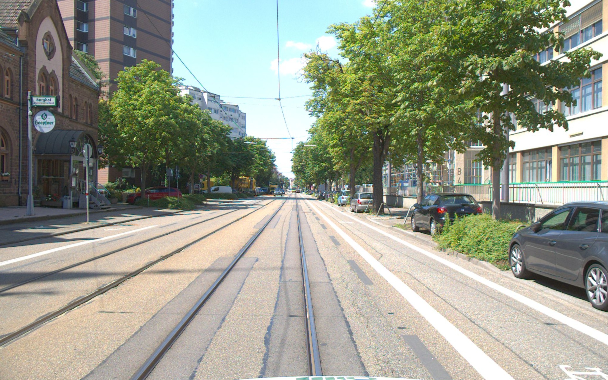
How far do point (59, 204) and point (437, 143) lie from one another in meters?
21.1

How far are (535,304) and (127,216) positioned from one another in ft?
77.9

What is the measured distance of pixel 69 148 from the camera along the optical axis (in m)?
28.5

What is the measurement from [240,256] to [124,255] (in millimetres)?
2607

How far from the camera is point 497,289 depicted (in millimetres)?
8244

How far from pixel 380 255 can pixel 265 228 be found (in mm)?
8417

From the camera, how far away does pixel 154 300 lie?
6.95 meters

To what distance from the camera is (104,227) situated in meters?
21.3

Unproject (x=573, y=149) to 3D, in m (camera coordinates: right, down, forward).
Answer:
(18.57, -2.49, 35.92)

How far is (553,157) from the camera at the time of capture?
36095 mm

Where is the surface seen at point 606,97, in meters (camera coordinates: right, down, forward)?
(17.47, -4.99, 29.97)

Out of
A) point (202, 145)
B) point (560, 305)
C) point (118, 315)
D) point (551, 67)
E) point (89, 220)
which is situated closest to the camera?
point (118, 315)

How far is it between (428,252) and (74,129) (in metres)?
28.7

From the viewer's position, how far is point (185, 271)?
9.25 m

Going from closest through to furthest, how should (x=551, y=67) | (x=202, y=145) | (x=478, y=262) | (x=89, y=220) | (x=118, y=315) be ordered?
(x=118, y=315) < (x=478, y=262) < (x=551, y=67) < (x=89, y=220) < (x=202, y=145)

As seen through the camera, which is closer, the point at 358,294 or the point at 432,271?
the point at 358,294

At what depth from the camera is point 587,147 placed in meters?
32.7

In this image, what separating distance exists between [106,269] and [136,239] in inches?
228

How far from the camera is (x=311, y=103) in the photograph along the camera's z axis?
4380 centimetres

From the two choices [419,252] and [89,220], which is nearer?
[419,252]

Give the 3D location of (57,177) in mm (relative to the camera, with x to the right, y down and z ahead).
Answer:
(-15424, -554, 31299)

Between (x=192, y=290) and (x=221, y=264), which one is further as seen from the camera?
(x=221, y=264)

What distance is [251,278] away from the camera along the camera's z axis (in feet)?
28.4
